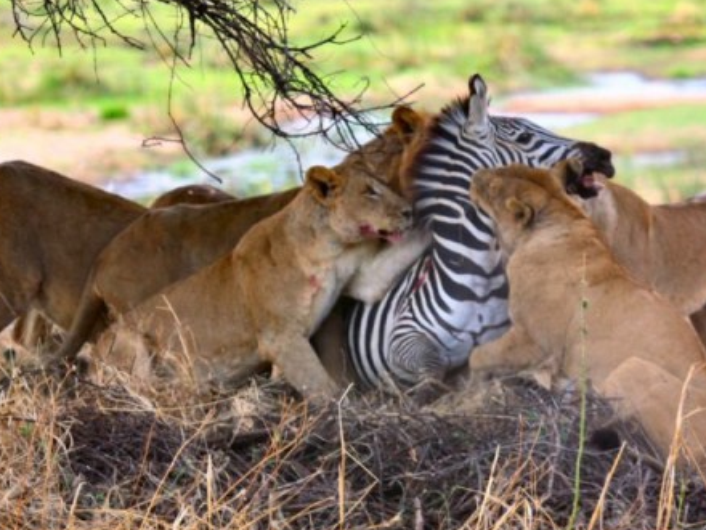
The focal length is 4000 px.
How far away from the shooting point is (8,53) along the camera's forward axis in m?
44.4

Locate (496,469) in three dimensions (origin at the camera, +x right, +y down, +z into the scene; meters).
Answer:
(0.40, 0.57, 11.04)

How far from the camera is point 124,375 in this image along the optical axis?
12778 mm

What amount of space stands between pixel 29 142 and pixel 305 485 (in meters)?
23.2

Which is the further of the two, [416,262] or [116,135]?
[116,135]

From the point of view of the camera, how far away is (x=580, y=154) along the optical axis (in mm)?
13334

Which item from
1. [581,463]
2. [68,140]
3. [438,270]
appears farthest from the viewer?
[68,140]

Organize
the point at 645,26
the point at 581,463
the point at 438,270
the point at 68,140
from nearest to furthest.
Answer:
1. the point at 581,463
2. the point at 438,270
3. the point at 68,140
4. the point at 645,26

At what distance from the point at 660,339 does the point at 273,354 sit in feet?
7.32

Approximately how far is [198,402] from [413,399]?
1.06m

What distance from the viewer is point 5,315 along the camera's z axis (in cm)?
1450

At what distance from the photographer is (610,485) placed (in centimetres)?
1092

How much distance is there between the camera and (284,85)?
12.2 metres

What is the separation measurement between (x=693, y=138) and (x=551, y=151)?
811 inches

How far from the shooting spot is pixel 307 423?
38.2ft

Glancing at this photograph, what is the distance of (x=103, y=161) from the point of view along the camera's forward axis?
107 feet

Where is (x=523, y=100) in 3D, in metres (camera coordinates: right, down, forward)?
(1.64, -1.58, 38.32)

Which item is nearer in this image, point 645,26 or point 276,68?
point 276,68

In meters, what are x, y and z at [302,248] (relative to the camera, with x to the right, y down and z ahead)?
(-0.17, -0.06, 13.43)

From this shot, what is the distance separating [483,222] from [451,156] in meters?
0.26

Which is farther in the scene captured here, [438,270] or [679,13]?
[679,13]

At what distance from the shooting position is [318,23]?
4348 centimetres

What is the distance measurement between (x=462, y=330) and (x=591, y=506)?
297 cm
